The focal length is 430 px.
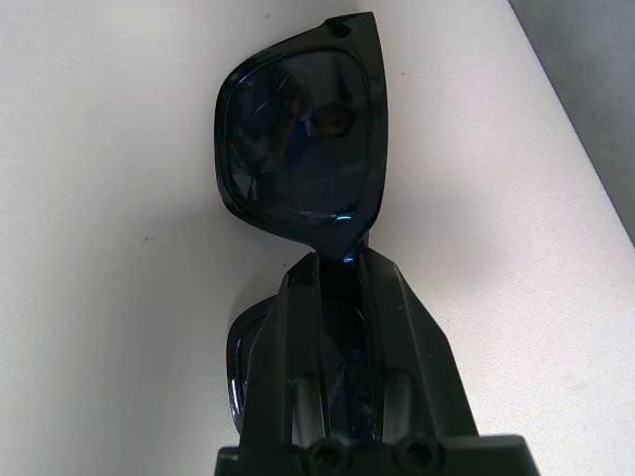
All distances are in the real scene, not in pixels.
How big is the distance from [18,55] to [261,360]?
0.408 feet

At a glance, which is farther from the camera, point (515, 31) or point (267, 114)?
point (515, 31)

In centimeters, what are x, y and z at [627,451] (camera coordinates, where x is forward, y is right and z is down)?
(15.8, 11.6, 8.0)

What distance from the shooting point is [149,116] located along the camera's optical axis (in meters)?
0.14

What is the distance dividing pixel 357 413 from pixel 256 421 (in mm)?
47

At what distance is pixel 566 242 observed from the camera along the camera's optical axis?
0.508 ft

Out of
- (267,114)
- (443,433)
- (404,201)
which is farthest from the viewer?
(404,201)

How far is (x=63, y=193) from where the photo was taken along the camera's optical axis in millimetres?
133

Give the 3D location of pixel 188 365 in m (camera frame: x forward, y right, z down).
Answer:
(0.138, -0.042, 0.042)

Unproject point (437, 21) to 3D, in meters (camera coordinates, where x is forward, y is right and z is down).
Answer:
(0.149, 0.042, -0.075)

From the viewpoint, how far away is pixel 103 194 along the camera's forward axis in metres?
0.14

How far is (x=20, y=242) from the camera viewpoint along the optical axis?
0.431ft

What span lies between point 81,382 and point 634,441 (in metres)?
0.20

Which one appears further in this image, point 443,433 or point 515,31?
point 515,31

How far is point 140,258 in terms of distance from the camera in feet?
0.45

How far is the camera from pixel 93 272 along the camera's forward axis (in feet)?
0.44

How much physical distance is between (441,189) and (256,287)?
72mm

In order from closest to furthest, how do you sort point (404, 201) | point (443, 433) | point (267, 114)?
point (443, 433)
point (267, 114)
point (404, 201)

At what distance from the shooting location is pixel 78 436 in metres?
0.13

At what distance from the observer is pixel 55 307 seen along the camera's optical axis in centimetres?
13.2

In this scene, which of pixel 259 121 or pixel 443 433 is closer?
pixel 443 433

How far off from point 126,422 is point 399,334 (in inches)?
3.89

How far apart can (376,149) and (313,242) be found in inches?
1.22
